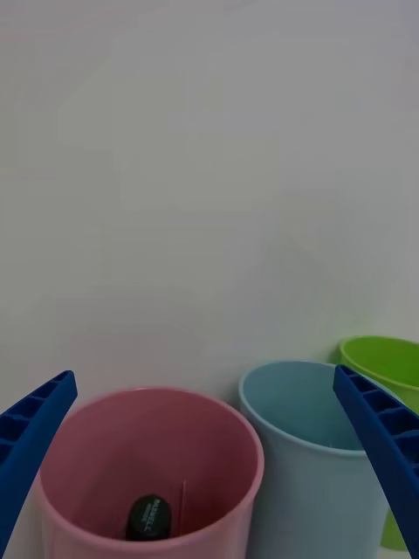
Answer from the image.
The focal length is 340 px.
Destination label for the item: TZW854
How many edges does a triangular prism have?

A triangular prism has nine edges.

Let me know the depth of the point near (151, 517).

~28.5 cm

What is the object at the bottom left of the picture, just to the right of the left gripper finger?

A pink cup-shaped container

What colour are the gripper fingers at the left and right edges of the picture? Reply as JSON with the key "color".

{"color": "blue"}

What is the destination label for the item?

TZW854

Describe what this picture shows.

Three open, cup-shaped containers in different colours stand in front of a plain pale wall, with a gripper's two fingers reaching in from the sides.

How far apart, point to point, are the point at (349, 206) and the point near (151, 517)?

~40.0 cm

